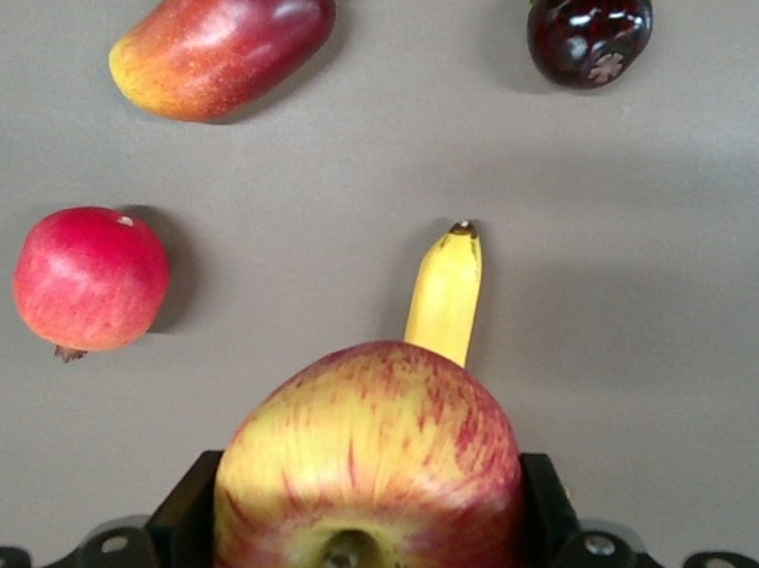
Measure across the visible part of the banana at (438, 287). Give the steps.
Real size ≈ 3.5 cm
Edge pixels: (416, 283), (478, 296)
Apparent size = √((478 − 416)² + (296 − 283)²) = 63 px
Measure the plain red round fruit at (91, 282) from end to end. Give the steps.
Real size ≈ 7.7 cm
Edge pixels: (71, 207), (109, 349)
Apparent size = √((109 − 71)² + (349 − 207)²) = 147 px
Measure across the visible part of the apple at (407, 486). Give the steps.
Real size ≈ 6.5 cm
Edge pixels: (214, 486), (520, 486)
Apparent size = 520 − 214 = 306 px
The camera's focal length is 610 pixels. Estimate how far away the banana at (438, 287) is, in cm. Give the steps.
Depth = focal length × real size ÷ apparent size = 610 × 3.5 ÷ 63 = 33.9 cm
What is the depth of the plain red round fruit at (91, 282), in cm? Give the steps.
Depth = focal length × real size ÷ apparent size = 610 × 7.7 ÷ 147 = 32.0 cm
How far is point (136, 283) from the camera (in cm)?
31.6
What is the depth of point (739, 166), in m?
0.347
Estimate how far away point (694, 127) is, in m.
0.344
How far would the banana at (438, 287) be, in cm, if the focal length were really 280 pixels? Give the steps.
Depth = focal length × real size ÷ apparent size = 280 × 3.5 ÷ 63 = 15.6 cm
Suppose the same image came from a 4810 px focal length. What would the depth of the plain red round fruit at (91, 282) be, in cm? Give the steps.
Depth = focal length × real size ÷ apparent size = 4810 × 7.7 ÷ 147 = 252.0 cm
